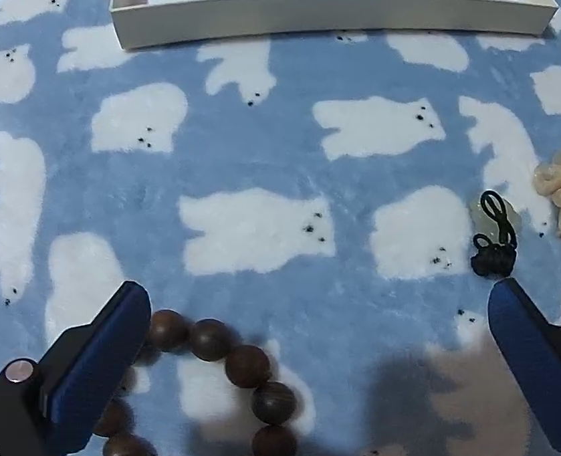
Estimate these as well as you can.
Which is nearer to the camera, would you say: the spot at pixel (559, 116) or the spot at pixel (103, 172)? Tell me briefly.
Pretty sure it's the spot at pixel (103, 172).

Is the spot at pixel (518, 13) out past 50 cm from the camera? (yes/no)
no

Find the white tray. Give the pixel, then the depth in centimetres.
(329, 7), 22.6 cm

